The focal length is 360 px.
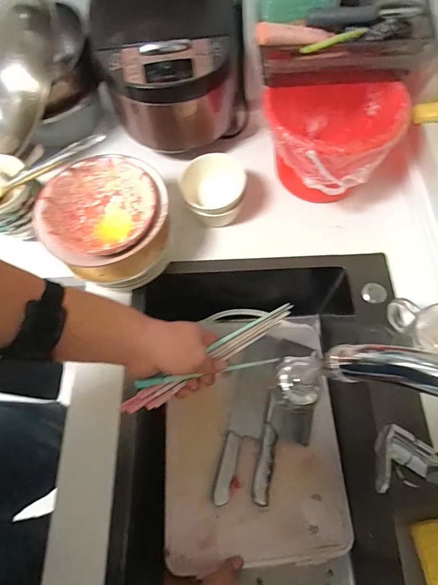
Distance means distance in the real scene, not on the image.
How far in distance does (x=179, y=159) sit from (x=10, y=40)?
346mm

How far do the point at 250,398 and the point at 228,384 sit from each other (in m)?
0.049

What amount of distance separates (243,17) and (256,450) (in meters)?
0.768

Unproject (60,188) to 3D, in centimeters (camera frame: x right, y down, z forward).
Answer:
(-24.6, -16.2, 56.4)

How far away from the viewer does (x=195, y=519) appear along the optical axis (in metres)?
0.589

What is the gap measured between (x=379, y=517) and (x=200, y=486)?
283mm

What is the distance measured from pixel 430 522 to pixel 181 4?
92.4 centimetres

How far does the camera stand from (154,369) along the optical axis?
1.372 ft

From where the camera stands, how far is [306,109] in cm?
69.1

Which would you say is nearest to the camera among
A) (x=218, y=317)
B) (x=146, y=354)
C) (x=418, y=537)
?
(x=146, y=354)

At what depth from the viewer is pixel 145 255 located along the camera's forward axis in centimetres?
60.0

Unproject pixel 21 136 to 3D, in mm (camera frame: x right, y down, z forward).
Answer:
(-374, -296, 686)

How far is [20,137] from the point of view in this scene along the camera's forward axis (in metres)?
0.687

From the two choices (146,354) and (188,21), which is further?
(188,21)

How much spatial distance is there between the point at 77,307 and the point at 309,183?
39.9 centimetres

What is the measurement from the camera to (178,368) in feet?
1.390

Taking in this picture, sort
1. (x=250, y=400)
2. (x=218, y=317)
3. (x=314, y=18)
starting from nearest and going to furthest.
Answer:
(x=314, y=18), (x=250, y=400), (x=218, y=317)

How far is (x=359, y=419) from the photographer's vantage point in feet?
2.049

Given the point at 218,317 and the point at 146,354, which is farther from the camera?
the point at 218,317

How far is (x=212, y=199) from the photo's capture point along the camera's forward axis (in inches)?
27.38

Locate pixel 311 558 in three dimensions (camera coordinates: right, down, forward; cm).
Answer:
(15.3, 44.0, 60.1)

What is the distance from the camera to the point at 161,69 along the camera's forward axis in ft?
1.862

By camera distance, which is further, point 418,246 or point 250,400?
point 250,400
